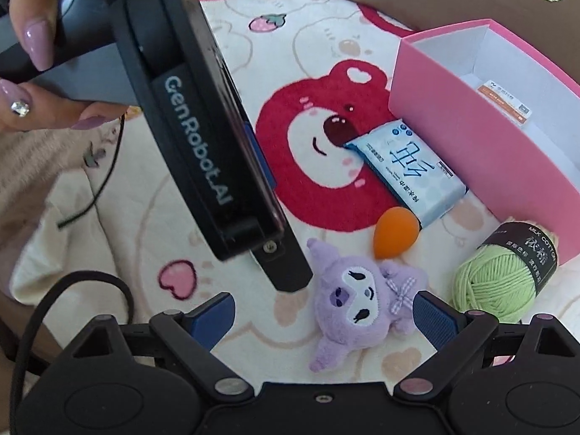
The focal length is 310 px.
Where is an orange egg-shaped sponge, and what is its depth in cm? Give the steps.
Pixel: (397, 229)
Opposite edges: (396, 206), (396, 256)
Apparent size = 256 - 206 = 50 px
True size: about 4.6 cm
Depth = focal length * true size / apparent size = 310 * 4.6 / 50 = 28.5 cm
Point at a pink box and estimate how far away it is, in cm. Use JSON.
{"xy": [548, 159], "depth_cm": 21.5}
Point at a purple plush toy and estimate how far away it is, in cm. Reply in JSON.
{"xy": [362, 297], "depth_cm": 23.2}
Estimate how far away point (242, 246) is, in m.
0.098
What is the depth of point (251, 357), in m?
0.235
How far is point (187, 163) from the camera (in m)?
0.081
